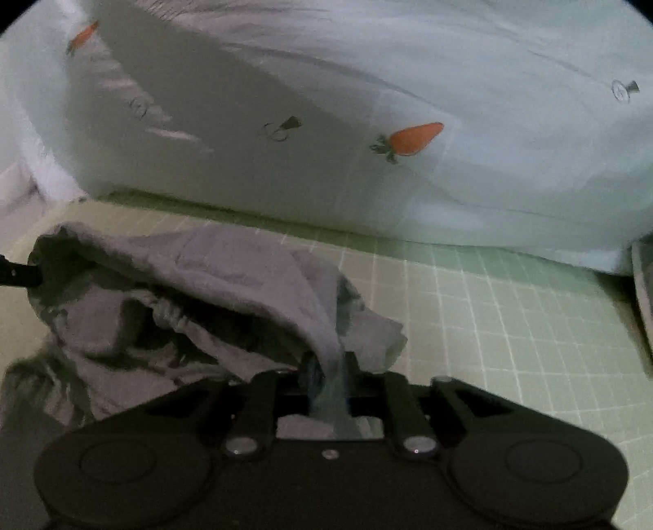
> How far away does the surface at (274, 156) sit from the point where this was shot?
30.9 centimeters
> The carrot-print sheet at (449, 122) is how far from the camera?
23.4 centimeters
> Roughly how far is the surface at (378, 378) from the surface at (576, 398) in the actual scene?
30.7 centimeters
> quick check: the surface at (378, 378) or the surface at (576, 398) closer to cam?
the surface at (378, 378)
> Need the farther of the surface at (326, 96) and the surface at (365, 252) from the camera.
the surface at (365, 252)
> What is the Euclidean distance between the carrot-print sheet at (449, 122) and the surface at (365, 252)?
19.7 centimeters
